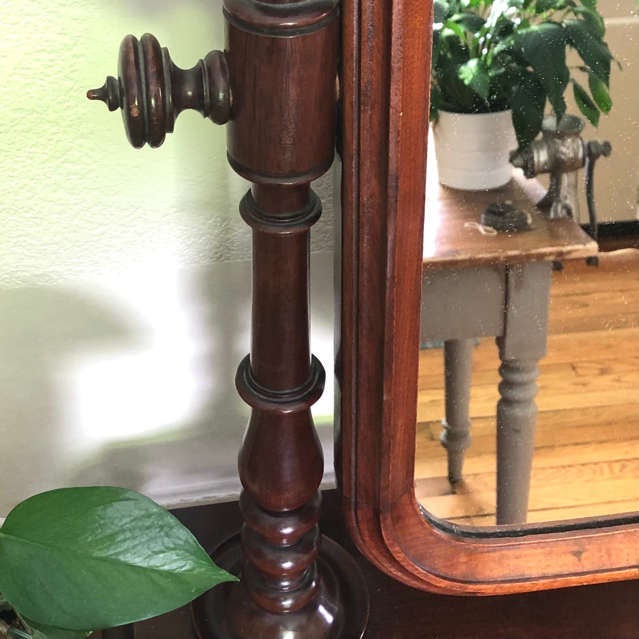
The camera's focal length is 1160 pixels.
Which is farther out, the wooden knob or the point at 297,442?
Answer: point at 297,442
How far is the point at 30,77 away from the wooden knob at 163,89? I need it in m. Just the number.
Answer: 0.186
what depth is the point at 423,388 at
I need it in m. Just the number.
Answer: 0.670
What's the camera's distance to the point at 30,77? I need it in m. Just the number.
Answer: 0.706
